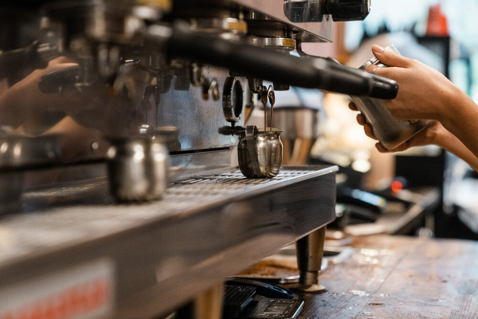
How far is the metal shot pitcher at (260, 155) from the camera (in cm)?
93.2
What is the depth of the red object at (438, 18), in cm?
383.6
